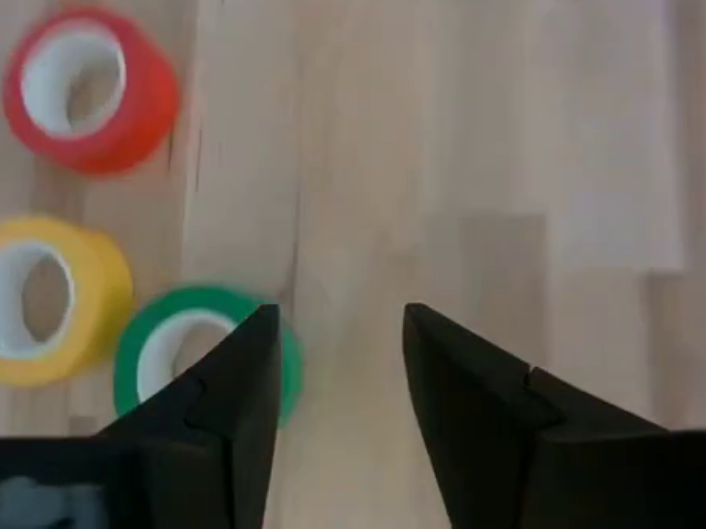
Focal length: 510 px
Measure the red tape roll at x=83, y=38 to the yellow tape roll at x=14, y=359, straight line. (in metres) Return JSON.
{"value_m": 0.122}

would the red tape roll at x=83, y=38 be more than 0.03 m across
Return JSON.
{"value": true}

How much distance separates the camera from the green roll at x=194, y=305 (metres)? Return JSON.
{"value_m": 0.179}

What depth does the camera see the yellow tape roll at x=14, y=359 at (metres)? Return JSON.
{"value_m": 0.176}

